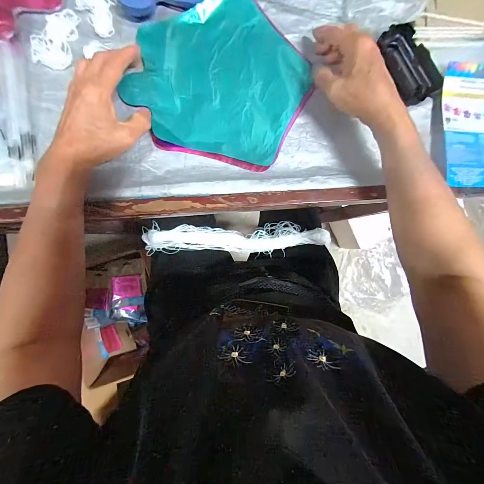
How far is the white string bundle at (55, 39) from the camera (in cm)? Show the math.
Edges: (63, 9), (63, 70)
Physical span parallel to the image plane ≈ 7.8 cm
Span in the image = 70 − 9 = 61 px
Focal length ≈ 250 px
Depth = focal length × physical span / span in the image = 250 × 7.8 / 61 = 32.0 cm
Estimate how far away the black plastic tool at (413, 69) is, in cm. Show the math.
Edges: (391, 25), (429, 97)
Physical span parallel to the image plane ≈ 12.0 cm
Span in the image = √((429 − 391)² + (97 − 25)²) = 81 px
Depth = focal length × physical span / span in the image = 250 × 12.0 / 81 = 37.0 cm
